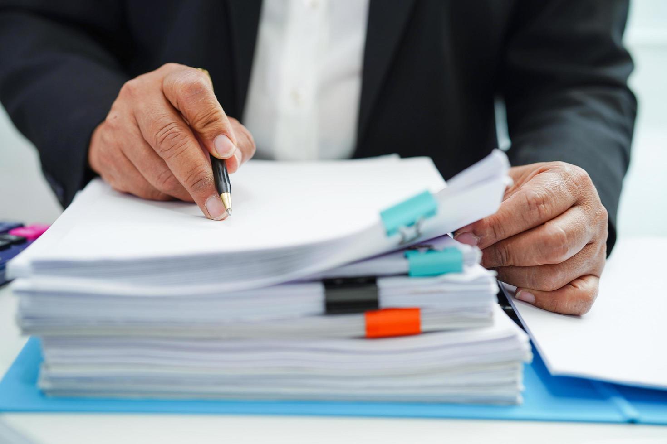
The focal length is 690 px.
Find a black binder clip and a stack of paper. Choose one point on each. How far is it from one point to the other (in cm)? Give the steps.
Black binder clip: at (350, 295), depth ≈ 40.4 cm
Stack of paper: at (277, 291), depth ≈ 40.7 cm
Gap in the image plane ≈ 4.3 cm
Depth gap = 40.7 - 40.4 = 0.3 cm
Distance = √(gap in the image plane² + depth gap²) = √(4.3² + 0.3²) = 4.3 cm
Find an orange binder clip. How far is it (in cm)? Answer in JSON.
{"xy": [393, 322], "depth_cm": 41.4}
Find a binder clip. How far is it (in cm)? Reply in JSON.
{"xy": [433, 261], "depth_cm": 41.2}
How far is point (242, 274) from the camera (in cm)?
40.6
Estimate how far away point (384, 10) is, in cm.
78.8
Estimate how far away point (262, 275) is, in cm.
40.7
